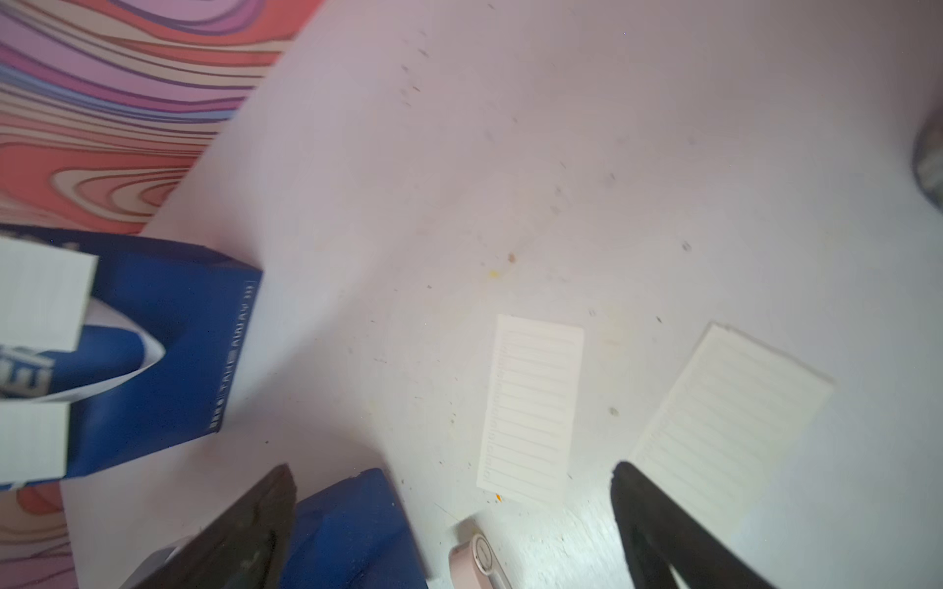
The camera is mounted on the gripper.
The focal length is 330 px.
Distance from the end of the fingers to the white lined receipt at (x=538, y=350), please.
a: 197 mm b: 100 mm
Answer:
a: 197 mm
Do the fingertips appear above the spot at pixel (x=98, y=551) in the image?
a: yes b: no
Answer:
a: yes
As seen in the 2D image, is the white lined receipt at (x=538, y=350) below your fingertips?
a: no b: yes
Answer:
a: no
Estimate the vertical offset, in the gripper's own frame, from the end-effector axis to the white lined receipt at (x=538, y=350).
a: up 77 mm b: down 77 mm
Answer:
b: down 77 mm
